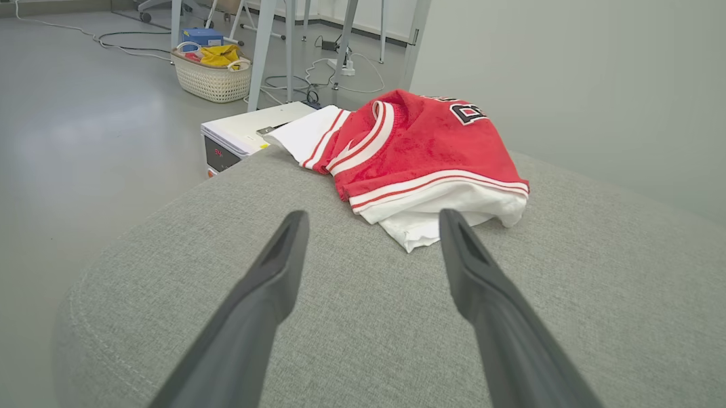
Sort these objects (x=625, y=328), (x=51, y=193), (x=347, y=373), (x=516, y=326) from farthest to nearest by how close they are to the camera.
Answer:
(x=51, y=193), (x=625, y=328), (x=347, y=373), (x=516, y=326)

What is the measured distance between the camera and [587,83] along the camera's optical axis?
1.983 feet

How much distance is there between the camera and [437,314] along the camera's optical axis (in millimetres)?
235

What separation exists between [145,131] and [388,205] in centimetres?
114.3

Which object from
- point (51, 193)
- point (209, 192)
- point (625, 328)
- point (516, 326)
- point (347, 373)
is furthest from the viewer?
point (51, 193)

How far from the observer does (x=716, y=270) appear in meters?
0.312

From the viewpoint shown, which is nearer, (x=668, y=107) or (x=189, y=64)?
(x=668, y=107)

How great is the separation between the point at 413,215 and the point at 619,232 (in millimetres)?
222

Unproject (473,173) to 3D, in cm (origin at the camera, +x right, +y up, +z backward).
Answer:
(9.8, 2.8, -29.4)

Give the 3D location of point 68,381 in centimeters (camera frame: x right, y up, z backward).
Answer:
(-20.0, -12.1, -21.4)

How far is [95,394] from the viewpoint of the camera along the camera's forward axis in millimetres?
202

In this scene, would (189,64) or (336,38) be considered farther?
(336,38)

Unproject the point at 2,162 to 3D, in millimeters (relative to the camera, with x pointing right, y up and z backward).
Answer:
(-1010, 116, -862)

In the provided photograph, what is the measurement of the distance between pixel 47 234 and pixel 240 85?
85.3 centimetres

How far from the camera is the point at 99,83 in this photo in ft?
4.490

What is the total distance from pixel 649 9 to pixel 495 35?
0.244 metres

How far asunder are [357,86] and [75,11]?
2056 mm

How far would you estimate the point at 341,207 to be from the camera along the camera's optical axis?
0.313m

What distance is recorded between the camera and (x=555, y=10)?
0.575 meters

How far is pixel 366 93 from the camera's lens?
1.712m

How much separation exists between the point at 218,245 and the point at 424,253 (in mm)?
168

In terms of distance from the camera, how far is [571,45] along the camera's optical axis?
588 mm

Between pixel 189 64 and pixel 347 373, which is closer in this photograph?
pixel 347 373
